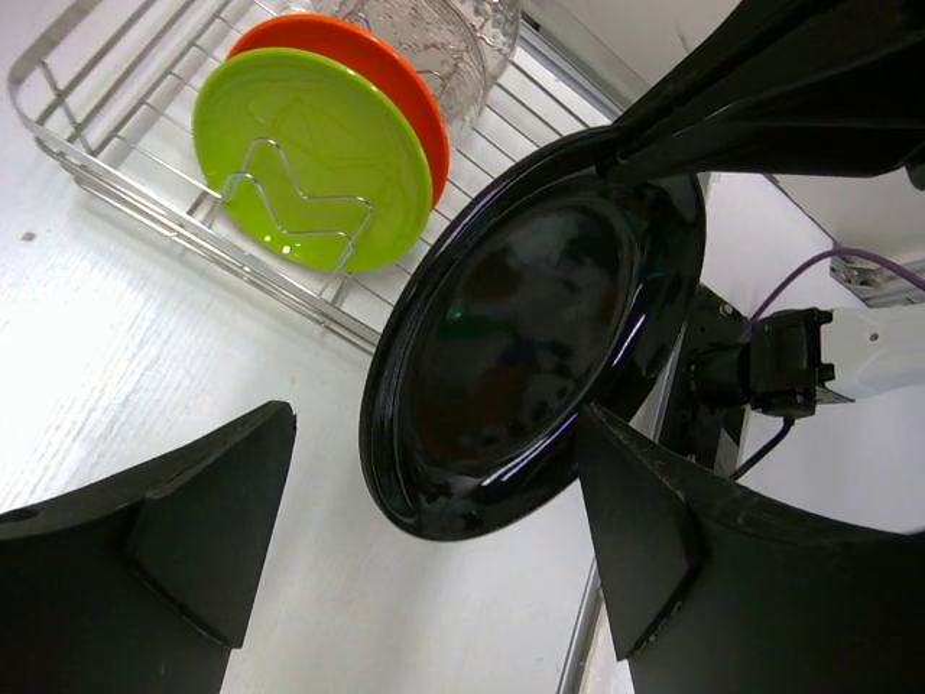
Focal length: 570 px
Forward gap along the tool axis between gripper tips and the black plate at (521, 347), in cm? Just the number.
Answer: 4.6
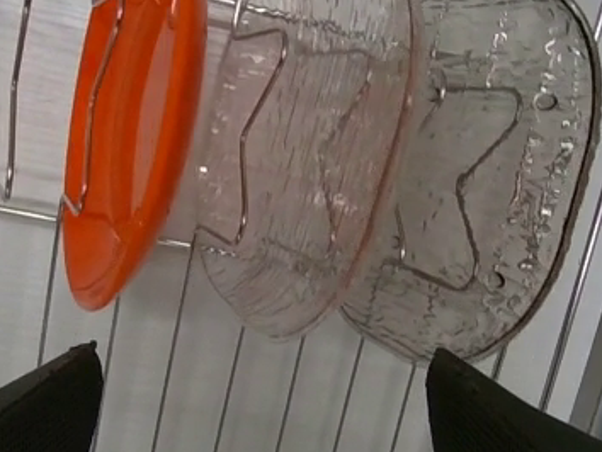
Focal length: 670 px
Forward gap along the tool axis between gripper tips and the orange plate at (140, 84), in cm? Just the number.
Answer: 9.3
